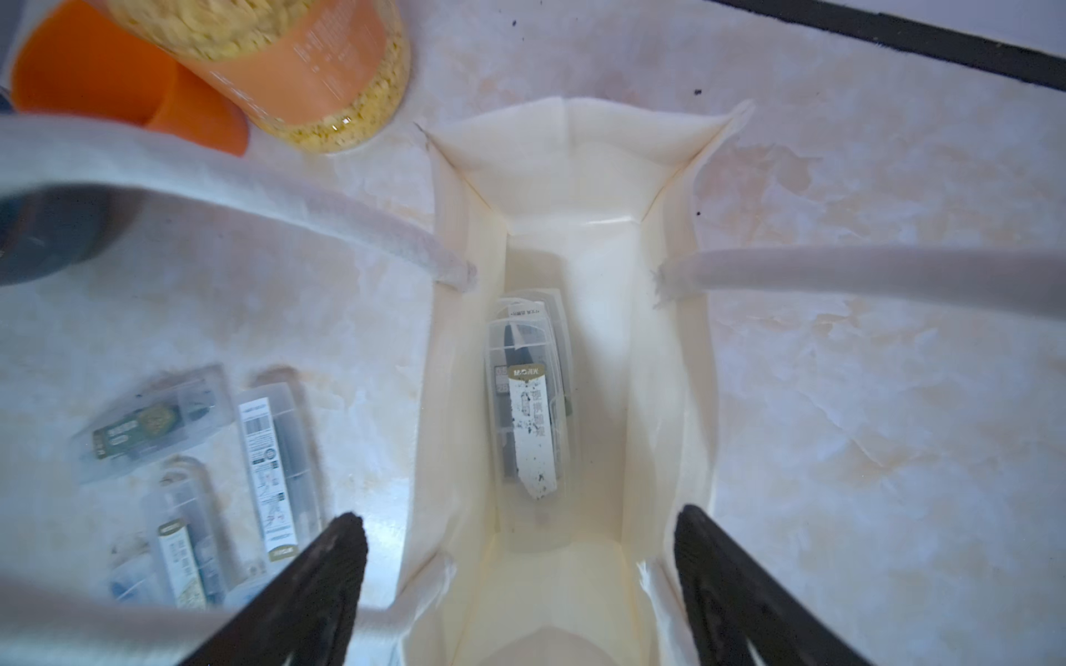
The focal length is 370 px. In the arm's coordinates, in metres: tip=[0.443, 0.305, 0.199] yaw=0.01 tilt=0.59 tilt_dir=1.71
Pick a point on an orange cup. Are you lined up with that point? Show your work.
Orange cup: at (86, 70)
Where the gripper would land: (541, 450)
Offset right in the image ≈ -0.334 m
Offset up in the image ≈ 0.240 m
Image right, in the arm's axes = (cos(yaw), sin(yaw)) = (cos(0.01), sin(0.01)) = (1.000, 0.010)
Image up, in the arm's axes = (-sin(yaw), cos(yaw)) = (-0.010, 1.000)
Move = offset right * image right + offset up * image up = -0.334 * (1.000, 0.010) + 0.240 * (-0.010, 1.000) = (-0.336, 0.237) m
New position = tip + move = (0.443, 0.305) + (-0.336, 0.237) = (0.107, 0.542) m
Length of the move = sqrt((-0.336)^2 + 0.237^2) = 0.411 m
Lined up (within 0.02 m)? 0.411 >= 0.02, so no
